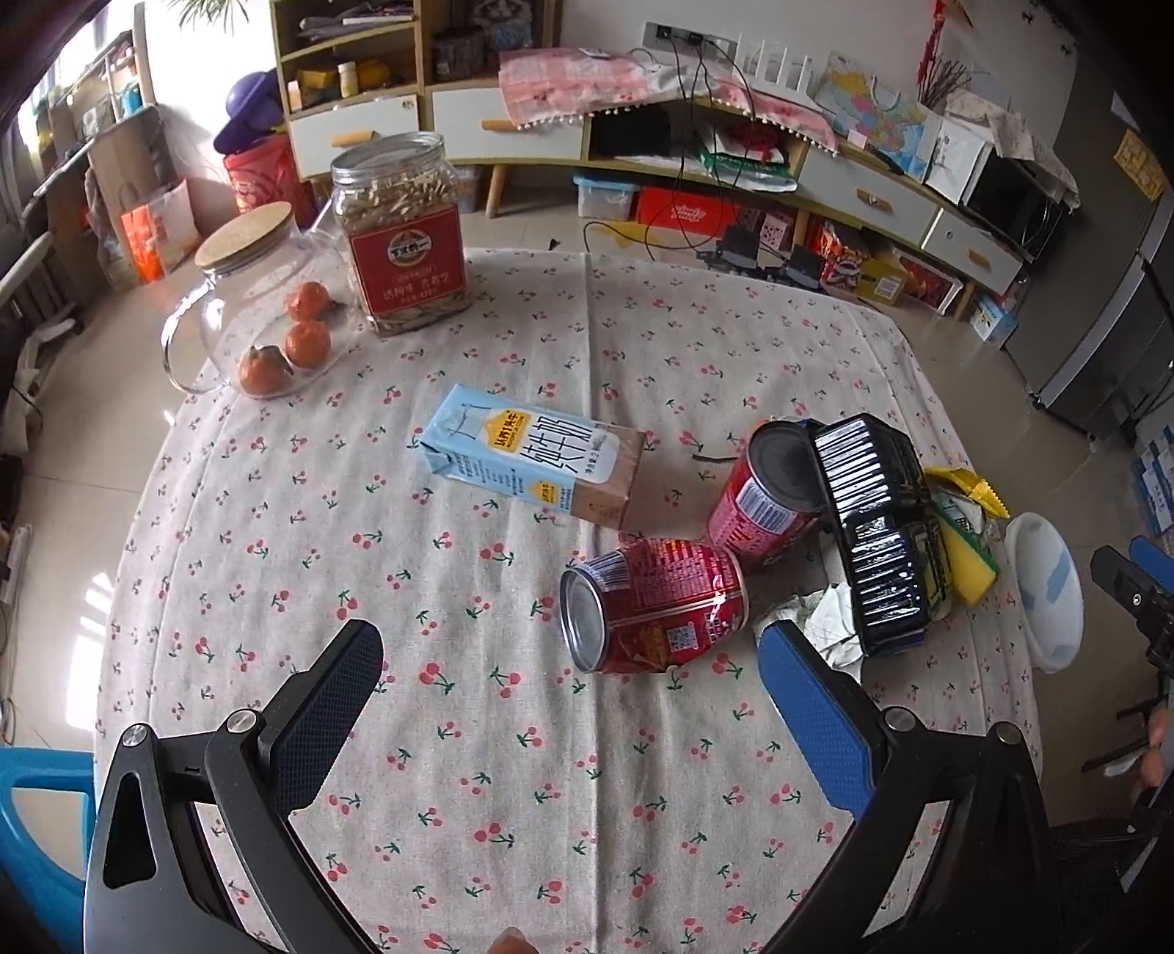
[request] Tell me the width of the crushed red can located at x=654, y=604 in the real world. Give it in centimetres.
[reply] Around 6.2cm, I'd say.
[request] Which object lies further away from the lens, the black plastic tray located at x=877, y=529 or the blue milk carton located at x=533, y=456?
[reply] The blue milk carton is deeper.
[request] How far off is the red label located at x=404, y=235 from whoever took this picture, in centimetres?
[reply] 25.4cm, roughly.
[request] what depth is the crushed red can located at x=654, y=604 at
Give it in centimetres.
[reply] Depth: 19.1cm.
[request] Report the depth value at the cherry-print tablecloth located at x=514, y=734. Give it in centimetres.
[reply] Close to 19.0cm.
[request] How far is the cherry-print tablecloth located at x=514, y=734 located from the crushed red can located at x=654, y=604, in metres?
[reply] ~0.091m
